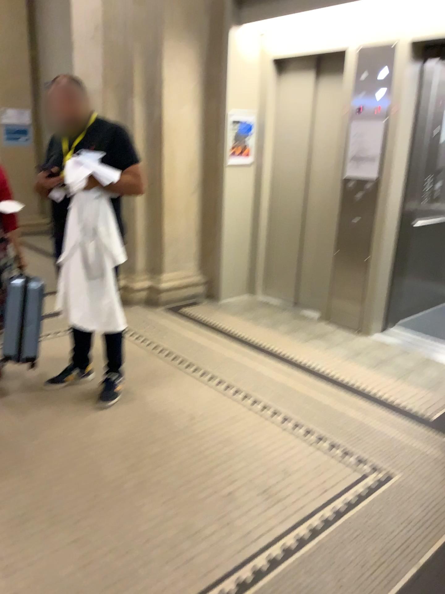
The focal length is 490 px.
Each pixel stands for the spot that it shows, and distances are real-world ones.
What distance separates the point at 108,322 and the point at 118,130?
3.39 ft

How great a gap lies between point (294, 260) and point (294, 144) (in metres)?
1.05

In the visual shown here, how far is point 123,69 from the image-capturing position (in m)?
4.17

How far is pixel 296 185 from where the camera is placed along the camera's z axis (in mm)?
4520

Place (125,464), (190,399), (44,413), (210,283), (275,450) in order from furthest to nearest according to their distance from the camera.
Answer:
(210,283) → (190,399) → (44,413) → (275,450) → (125,464)

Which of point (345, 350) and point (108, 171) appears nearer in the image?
point (108, 171)

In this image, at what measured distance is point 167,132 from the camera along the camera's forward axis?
4.31 meters

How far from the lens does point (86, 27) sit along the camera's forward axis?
4.22 meters

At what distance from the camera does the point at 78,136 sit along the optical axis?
2.59 m

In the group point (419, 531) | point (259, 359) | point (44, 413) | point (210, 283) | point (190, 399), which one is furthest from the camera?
point (210, 283)

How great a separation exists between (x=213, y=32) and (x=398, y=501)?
3.88 m

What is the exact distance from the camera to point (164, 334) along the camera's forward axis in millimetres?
4027

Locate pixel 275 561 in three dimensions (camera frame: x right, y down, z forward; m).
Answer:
(0.20, 0.99, 1.85)

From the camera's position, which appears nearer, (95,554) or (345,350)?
(95,554)

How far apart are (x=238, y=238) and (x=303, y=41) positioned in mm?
1764

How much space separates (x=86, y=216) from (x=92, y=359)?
1.26 meters

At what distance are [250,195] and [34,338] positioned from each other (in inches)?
100

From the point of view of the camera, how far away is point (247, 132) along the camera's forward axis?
4.48 m

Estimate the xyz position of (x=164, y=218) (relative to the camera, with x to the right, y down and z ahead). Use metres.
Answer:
(-0.54, -0.70, 4.50)

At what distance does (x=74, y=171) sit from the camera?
2496 mm

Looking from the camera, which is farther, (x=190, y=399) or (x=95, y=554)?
(x=190, y=399)

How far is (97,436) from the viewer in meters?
2.58

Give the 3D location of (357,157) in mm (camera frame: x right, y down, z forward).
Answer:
(1036, -1066, 3840)
